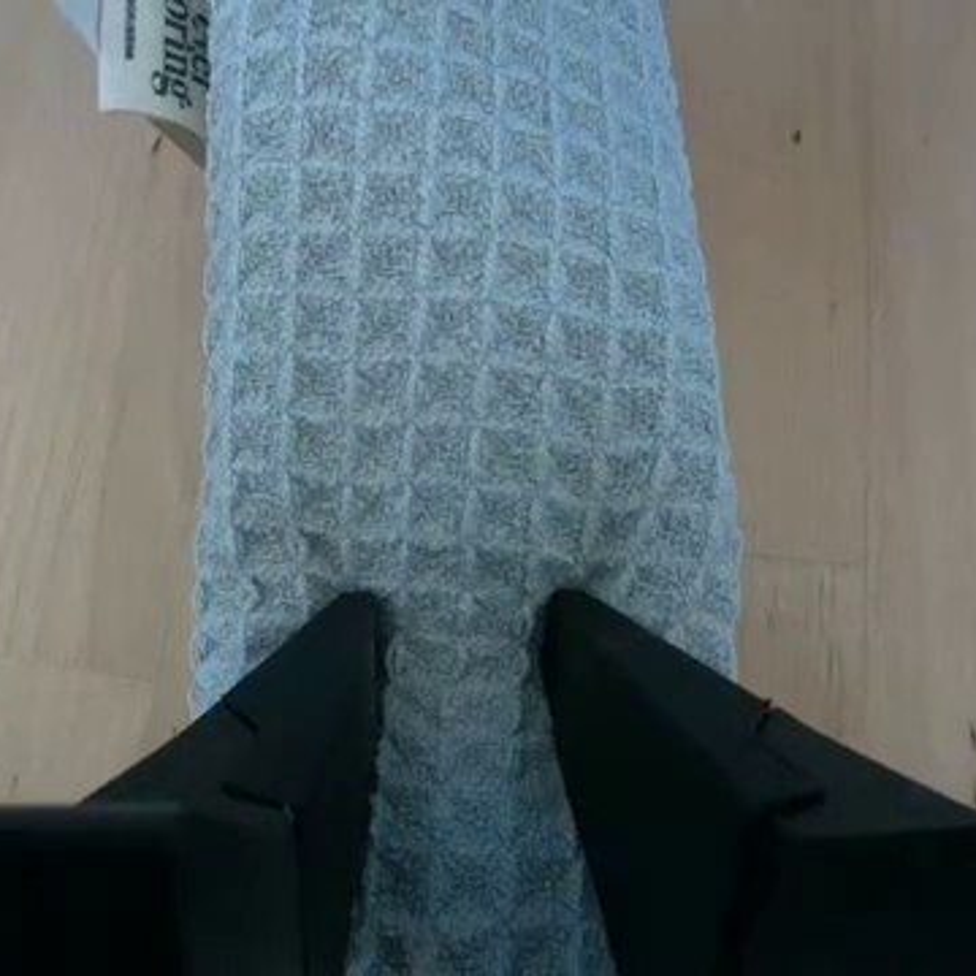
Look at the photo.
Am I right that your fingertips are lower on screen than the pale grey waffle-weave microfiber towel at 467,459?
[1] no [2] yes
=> 2
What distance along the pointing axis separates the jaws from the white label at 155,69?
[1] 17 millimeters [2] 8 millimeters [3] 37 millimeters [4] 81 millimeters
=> 3
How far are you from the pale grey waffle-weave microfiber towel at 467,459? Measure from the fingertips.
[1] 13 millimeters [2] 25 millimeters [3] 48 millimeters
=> 2
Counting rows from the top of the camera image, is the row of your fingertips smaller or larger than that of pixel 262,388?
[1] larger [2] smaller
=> 1
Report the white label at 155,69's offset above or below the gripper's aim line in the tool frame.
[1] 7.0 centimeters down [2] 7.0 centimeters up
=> 2
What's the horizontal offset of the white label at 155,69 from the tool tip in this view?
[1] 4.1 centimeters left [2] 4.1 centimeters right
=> 1
